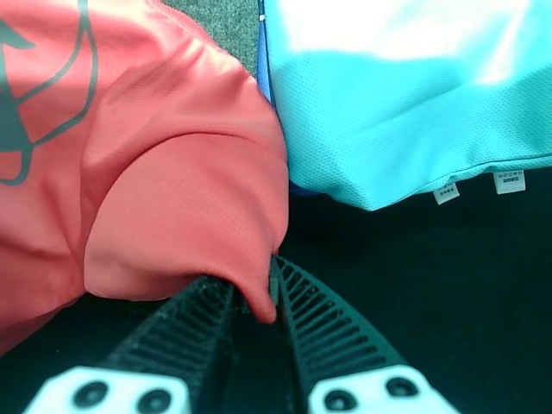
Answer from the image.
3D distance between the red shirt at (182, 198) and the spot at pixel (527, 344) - 27.1 cm.
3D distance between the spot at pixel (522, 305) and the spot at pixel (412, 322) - 7.9 cm.
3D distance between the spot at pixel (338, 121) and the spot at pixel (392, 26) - 5.2 cm.
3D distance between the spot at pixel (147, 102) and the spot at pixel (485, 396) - 28.8 cm.
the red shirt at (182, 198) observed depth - 13.4 cm.
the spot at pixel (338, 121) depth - 17.7 cm.
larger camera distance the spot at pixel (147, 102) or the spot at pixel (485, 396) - The spot at pixel (485, 396).
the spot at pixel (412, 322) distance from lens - 26.6 cm.
